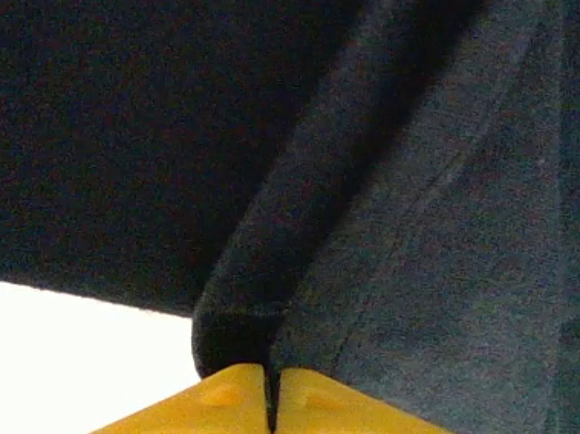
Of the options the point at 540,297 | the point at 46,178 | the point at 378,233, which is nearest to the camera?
the point at 46,178

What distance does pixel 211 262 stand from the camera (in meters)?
0.110

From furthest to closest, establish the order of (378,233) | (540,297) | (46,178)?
(540,297) > (378,233) > (46,178)

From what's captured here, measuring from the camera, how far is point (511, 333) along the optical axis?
137 mm

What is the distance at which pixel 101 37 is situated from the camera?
89 mm

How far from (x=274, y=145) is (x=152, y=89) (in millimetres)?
23

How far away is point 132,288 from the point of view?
0.351ft

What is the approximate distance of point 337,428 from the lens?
0.074 m

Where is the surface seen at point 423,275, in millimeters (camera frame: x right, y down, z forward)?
(27, 12, 123)

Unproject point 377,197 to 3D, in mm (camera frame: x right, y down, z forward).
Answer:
(16, -4, 112)

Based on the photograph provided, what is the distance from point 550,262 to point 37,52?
112mm

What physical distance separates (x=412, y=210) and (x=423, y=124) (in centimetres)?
1.7

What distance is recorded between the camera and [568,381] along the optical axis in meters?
0.166

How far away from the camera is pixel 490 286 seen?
13.0cm

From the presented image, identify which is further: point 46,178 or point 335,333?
point 335,333

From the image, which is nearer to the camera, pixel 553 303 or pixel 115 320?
pixel 115 320

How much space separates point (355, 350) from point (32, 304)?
0.199 feet

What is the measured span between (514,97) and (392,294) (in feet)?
0.151

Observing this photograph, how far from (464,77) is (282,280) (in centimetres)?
5.0

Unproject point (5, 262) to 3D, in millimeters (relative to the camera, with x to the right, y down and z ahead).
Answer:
(-47, 7, 98)

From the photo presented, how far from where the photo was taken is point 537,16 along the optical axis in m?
0.111

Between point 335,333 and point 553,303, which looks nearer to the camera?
point 335,333

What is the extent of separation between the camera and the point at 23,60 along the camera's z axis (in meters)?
0.087
